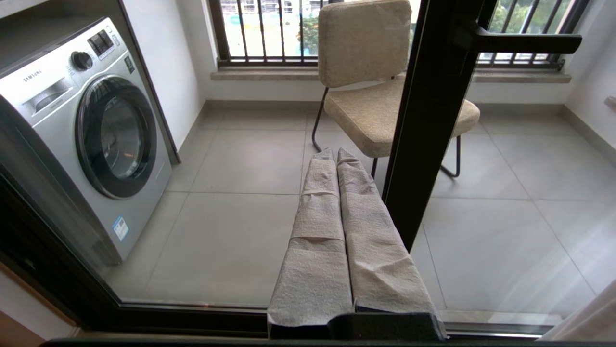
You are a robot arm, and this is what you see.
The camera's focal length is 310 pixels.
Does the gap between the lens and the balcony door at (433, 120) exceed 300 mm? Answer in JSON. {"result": true}
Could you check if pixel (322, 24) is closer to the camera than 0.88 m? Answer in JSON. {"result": false}
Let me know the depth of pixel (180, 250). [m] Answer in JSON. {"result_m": 1.300}
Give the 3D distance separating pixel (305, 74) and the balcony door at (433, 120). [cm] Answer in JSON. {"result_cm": 154.7}
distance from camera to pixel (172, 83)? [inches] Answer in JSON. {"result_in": 62.1}
